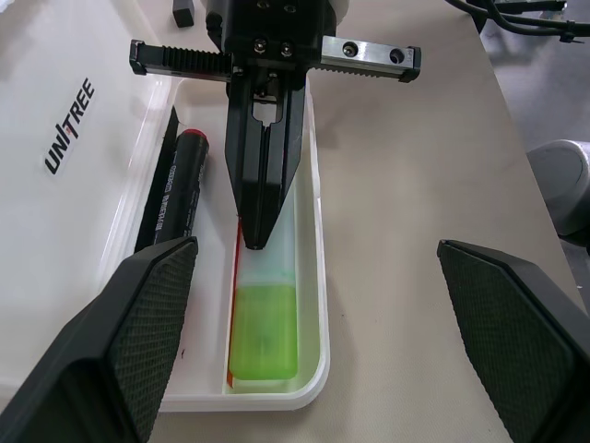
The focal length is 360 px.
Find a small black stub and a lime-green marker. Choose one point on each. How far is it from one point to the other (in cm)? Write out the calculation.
Small black stub: pixel (187, 14), depth ≈ 25.9 cm
Lime-green marker: pixel (263, 354), depth ≈ 12.0 cm
Difference across the image ≈ 20.8 cm
Depth difference = 25.9 - 12.0 = 13.9 cm
Straight-line distance = √(difference across the image² + depth difference²) = √(20.8² + 13.9²) = 25.0 cm
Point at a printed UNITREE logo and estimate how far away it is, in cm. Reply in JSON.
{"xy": [68, 133], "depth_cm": 12.9}
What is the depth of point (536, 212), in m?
0.156
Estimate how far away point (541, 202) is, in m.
0.159
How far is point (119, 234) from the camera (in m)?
0.149
